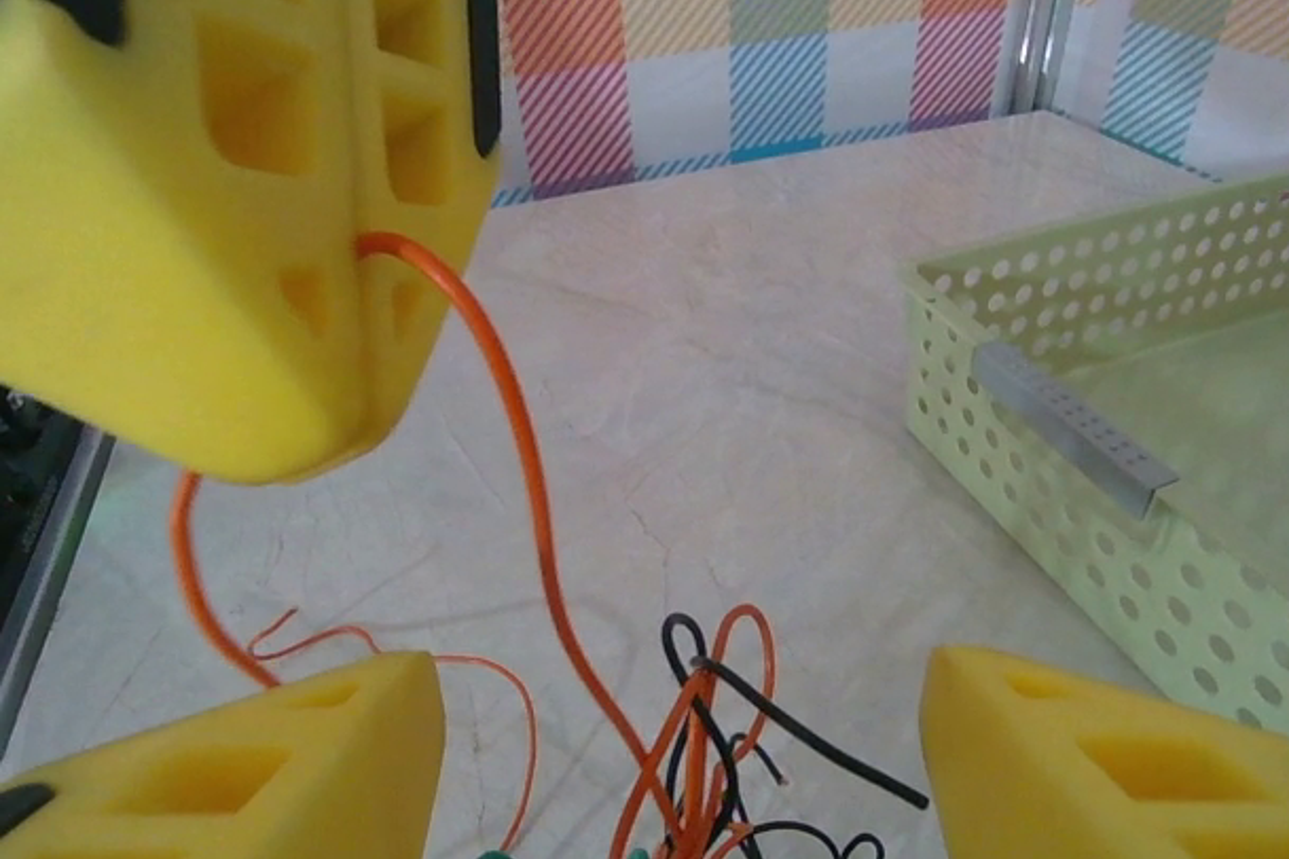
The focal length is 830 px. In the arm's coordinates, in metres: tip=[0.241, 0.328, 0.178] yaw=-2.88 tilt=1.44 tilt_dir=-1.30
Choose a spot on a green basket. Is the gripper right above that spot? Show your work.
Green basket: at (1135, 375)
Where the gripper would land: below the picture
Gap right in the picture: about 0.216 m
Gap up in the picture: about 0.273 m
Picture right, in the arm's axes = (cos(yaw), sin(yaw)) = (cos(-2.88), sin(-2.88)) = (-0.966, -0.259)
Picture up, in the arm's axes = (-sin(yaw), cos(yaw)) = (0.259, -0.966)
Move = gap right * picture right + gap up * picture up = 0.216 * (-0.966, -0.259) + 0.273 * (0.259, -0.966) = (-0.138, -0.320) m
Target = tip + move = (0.241, 0.328) + (-0.138, -0.320) = (0.103, 0.008) m
Distance to move = sqrt((-0.138)^2 + (-0.320)^2) = 0.348 m
Lined up (within 0.02 m)? 0.348 >= 0.02, so no
